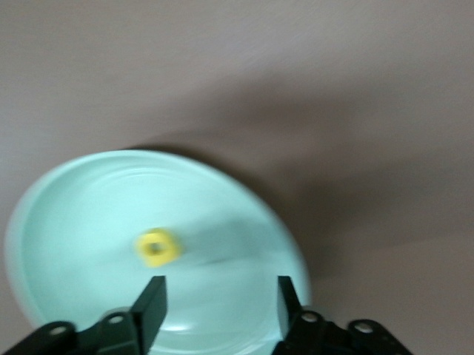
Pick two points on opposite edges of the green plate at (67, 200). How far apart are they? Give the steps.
True size ≈ 22.7 cm
Edges: (11, 219), (310, 289)
Apparent size = sqrt((310 - 11)^2 + (289 - 219)^2) = 307 px
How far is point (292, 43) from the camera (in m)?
0.154
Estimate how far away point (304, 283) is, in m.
0.203
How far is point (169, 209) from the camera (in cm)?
19.0
